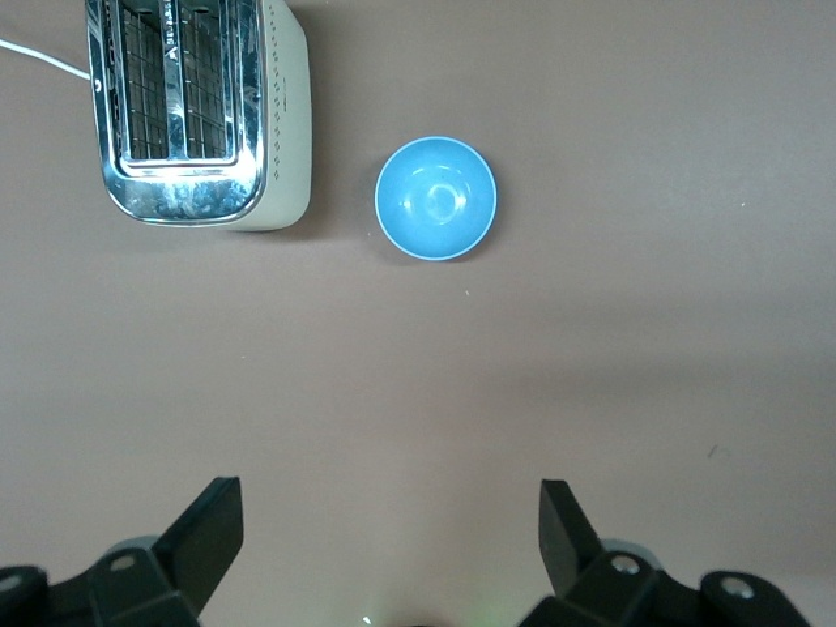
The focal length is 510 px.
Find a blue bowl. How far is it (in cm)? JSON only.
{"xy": [436, 186], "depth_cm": 59.2}
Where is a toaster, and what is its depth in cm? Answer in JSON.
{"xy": [201, 81], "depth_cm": 46.3}
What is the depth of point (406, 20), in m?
0.587
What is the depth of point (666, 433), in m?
0.639
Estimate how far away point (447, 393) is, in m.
0.646
